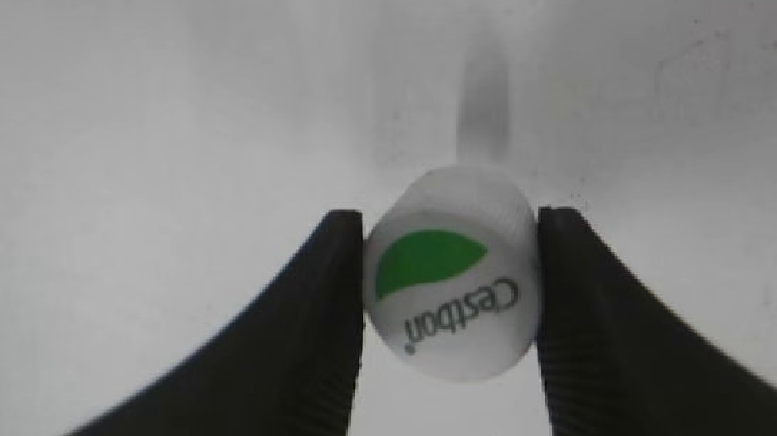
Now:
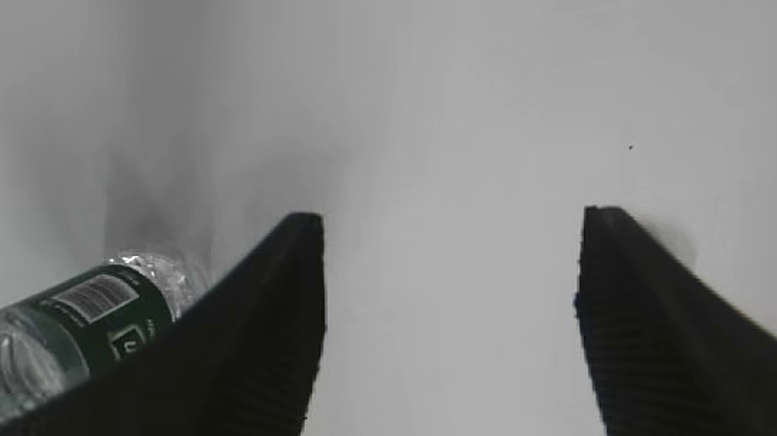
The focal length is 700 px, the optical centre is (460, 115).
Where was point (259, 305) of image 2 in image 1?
on the gripper
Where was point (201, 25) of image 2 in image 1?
out of view
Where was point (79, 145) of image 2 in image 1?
out of view
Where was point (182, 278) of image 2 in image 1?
out of view
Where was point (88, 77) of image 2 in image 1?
out of view
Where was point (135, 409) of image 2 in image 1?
on the gripper
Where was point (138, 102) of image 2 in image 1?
out of view
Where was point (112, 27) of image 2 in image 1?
out of view
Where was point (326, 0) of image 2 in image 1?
out of view
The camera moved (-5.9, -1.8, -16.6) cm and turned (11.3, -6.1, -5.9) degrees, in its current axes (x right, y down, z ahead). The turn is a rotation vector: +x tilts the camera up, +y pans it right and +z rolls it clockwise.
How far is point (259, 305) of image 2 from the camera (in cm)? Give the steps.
In image 1: it moves with the camera, so can't triangulate
Depth: about 8.8 cm
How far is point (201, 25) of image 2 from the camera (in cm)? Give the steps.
In image 1: out of view, so can't triangulate
Depth: about 34.8 cm
